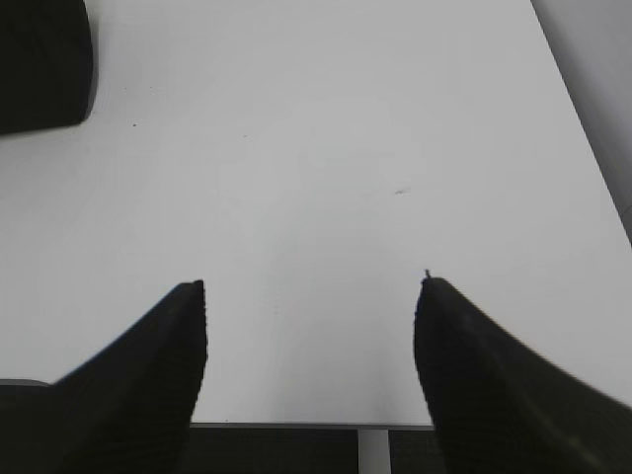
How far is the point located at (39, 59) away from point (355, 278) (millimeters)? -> 293 mm
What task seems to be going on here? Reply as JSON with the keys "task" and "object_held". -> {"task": "unclear; the gripper is over a mostly bare white surface", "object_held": null}
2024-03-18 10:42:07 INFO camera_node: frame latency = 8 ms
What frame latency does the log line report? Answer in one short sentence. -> The frame latency is 8 ms.
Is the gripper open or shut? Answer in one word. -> Open
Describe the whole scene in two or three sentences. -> A mostly bare white surface, like a tabletop, fills most of the view, with a few small dark marks on it. Two dark, blurry gripper fingers reach in from the lower left and lower right, and part of a black object shows in the top left corner. Beyond the bottom edge of the surface it is dark, with a narrow grey strip running down.
